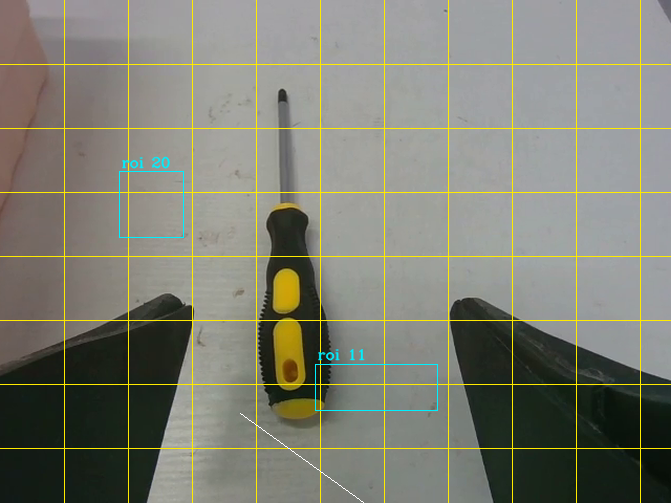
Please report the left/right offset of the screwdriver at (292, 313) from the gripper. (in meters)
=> 0.012 m left.
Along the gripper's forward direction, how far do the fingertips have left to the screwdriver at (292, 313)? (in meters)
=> Approximately 0.020 m.
